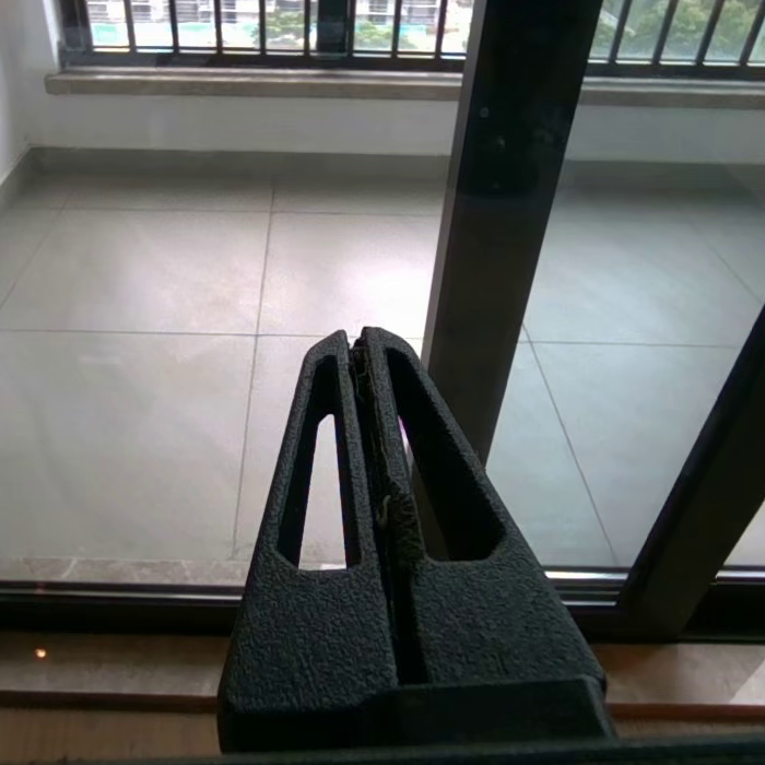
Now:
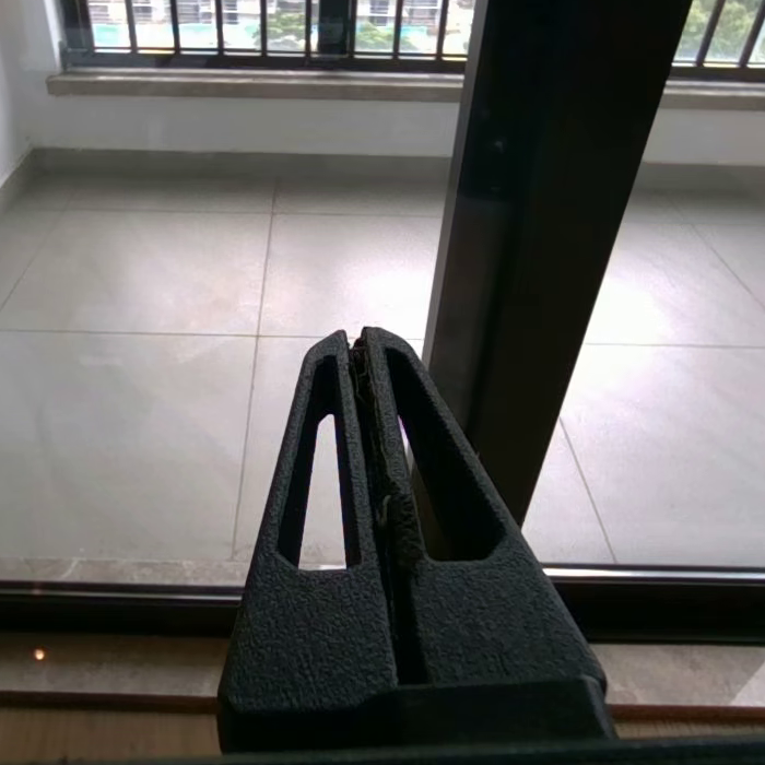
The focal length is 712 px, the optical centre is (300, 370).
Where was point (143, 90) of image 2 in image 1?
[143, 89]
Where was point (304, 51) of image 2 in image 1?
[303, 50]
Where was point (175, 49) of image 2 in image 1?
[174, 48]
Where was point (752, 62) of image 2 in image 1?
[752, 61]
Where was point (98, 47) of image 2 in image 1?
[97, 46]
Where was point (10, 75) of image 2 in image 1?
[9, 74]
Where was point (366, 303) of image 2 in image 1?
[366, 302]
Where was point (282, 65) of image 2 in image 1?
[281, 63]
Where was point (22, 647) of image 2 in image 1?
[21, 646]
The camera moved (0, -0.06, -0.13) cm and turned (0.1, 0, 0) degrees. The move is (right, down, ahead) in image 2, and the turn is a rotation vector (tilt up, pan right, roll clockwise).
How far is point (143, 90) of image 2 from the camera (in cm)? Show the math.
Match in image 1: (143, 89)
Lens distortion: small
With the camera's turn undone = (143, 89) rotated by (-0.1, 0, 0) degrees = (143, 90)
Shift in x = 143 − 143 = 0 px, too small to triangulate
Depth ≈ 193.1 cm
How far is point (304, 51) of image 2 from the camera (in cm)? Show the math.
Match in image 1: (303, 50)
Lens distortion: small
With the camera's turn undone = (303, 50) rotated by (-0.1, 0, 0) degrees = (303, 51)
Shift in x = 303 − 304 = -1 px, too small to triangulate
Depth ≈ 201.9 cm
